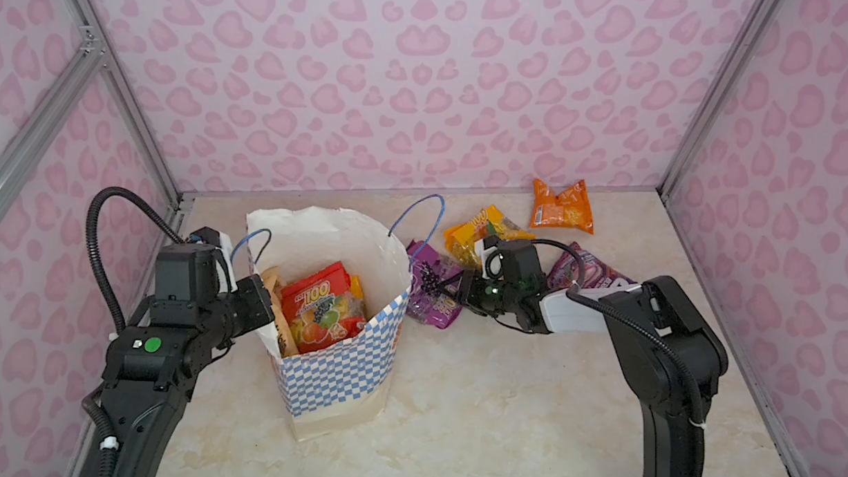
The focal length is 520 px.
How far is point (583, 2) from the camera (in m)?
0.93
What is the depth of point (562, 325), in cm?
74.6
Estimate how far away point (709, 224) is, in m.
1.13
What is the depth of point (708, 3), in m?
0.93
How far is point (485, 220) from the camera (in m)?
1.09
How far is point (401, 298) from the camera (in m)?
0.74
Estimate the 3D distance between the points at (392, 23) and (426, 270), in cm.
46.4
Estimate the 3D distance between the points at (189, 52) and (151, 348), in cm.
68.7
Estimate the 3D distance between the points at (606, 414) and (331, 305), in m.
0.51
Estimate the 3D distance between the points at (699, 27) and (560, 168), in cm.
38.6
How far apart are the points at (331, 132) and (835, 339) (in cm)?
98.1
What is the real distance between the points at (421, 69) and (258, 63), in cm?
31.9
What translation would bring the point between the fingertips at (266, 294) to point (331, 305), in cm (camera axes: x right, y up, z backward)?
8.5, -3.0, -9.3
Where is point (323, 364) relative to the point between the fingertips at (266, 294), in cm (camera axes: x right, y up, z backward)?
9.0, -9.4, 4.0
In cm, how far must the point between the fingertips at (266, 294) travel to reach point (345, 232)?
18.1
